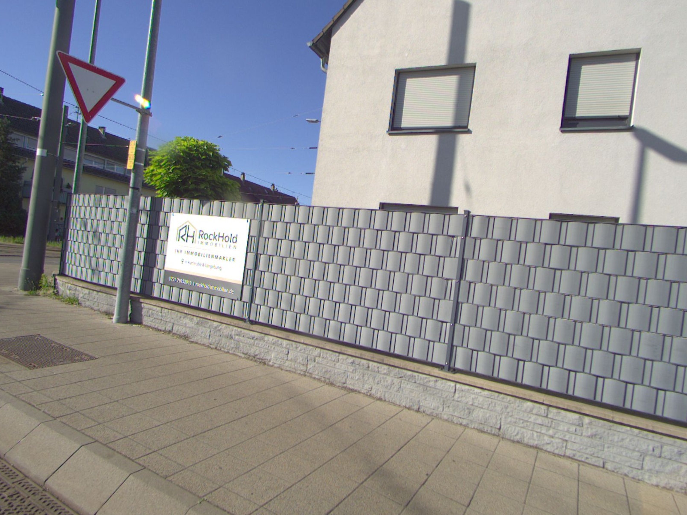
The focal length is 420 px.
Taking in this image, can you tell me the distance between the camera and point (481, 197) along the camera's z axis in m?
8.70

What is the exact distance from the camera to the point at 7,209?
30.8 metres

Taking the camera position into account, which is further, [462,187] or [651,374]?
[462,187]

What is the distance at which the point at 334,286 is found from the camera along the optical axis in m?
4.64

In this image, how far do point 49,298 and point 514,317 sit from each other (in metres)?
7.54

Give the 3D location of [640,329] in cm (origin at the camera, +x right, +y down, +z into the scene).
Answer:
(232, 54, 330)

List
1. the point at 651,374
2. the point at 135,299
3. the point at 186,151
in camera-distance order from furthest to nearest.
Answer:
the point at 186,151 > the point at 135,299 > the point at 651,374

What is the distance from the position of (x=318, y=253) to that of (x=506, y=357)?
2227 millimetres

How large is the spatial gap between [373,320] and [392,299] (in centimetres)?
29

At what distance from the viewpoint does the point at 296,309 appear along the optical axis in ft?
16.1

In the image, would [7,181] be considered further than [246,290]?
Yes

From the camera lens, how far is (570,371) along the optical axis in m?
3.48

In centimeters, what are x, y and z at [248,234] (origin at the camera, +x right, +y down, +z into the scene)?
(-119, -27, 531)

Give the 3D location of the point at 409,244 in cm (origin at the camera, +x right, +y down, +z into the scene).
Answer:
(66, -12, 427)

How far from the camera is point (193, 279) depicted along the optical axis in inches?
226

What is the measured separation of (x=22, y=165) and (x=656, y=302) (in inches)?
1729

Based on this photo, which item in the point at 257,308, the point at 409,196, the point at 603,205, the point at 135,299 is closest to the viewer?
the point at 257,308

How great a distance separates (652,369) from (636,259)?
2.71 feet

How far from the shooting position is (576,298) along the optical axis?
352cm

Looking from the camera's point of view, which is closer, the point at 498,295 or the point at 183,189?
the point at 498,295

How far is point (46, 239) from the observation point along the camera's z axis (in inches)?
310

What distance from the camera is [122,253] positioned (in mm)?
6356

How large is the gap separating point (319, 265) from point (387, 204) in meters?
5.21
